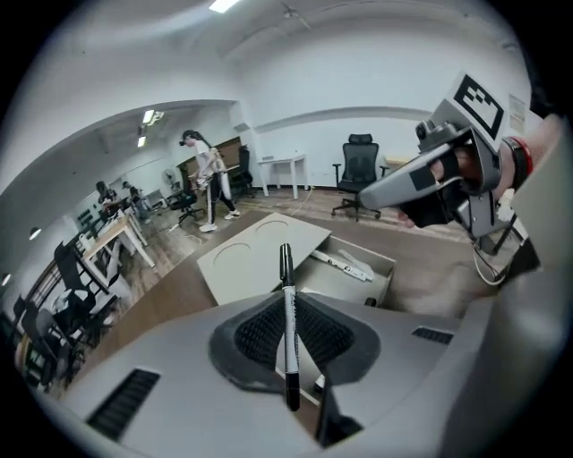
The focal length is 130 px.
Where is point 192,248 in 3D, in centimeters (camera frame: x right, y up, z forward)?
(-130.9, -28.3, 165.1)

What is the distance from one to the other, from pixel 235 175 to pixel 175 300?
2894mm

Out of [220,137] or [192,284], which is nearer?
[192,284]

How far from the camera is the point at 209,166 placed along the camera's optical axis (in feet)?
5.256

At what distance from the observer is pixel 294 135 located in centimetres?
224.3

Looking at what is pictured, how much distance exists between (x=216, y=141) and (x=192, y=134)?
2.204 meters

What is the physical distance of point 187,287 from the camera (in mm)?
252

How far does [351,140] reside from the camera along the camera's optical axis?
1591 millimetres

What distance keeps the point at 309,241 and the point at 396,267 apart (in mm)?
185

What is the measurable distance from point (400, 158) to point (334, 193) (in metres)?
1.261

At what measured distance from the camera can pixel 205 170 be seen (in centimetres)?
159.3

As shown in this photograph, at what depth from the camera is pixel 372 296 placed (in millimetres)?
184

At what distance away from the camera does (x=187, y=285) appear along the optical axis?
256mm

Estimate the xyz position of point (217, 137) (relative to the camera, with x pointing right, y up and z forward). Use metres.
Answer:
(-1.878, 2.477, 3.038)

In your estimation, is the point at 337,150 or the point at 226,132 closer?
the point at 337,150

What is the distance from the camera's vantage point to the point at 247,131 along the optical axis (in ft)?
8.070

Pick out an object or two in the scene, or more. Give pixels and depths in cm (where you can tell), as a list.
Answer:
- open grey box (382, 266): 20.8 cm
- pen (289, 331)

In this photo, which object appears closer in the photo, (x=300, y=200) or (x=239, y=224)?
(x=239, y=224)
